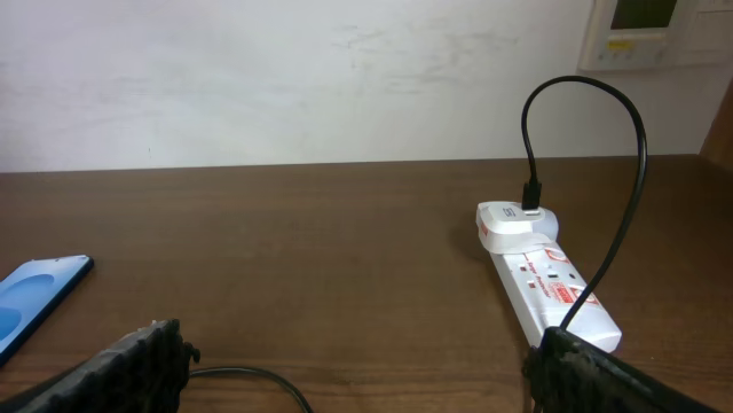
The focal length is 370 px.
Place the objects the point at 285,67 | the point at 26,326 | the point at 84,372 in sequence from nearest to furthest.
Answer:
the point at 84,372
the point at 26,326
the point at 285,67

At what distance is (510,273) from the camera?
13.39 inches

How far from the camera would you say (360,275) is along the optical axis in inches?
14.85

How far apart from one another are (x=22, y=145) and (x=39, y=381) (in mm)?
518

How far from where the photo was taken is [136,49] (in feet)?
1.779

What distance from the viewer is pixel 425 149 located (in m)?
0.621

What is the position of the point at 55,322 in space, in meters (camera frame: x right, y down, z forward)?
(-0.277, 0.106, 0.331)

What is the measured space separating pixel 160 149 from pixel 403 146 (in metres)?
0.406

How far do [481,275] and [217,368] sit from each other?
0.254m

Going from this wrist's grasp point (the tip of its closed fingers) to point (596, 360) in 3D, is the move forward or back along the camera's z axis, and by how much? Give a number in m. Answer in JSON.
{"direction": "back", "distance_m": 0.023}

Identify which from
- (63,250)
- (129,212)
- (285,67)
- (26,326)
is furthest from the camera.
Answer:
(285,67)

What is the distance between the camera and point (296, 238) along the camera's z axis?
441mm

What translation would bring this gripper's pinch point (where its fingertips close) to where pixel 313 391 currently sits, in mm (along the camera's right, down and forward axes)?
(-36, 100, 173)

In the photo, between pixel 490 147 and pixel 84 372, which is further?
pixel 490 147

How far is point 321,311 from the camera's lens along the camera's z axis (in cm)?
33.7

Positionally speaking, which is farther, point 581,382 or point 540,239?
point 540,239

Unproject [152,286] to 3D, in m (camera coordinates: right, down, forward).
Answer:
(-0.211, 0.081, 0.371)

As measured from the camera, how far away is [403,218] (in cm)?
47.1

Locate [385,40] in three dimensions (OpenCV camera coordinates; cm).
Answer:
(3.2, -23.8, 53.7)

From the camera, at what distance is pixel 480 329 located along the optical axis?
1.025ft

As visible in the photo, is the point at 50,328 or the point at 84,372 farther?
the point at 50,328

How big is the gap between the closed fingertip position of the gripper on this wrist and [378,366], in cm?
21.0

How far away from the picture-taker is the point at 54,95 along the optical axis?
1.884 ft

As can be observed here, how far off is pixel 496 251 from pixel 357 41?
0.361 meters

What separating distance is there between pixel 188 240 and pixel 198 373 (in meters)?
0.200

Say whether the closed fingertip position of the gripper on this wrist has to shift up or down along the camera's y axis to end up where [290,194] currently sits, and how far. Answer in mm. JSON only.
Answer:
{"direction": "up", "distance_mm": 50}

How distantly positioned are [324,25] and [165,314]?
0.422 metres
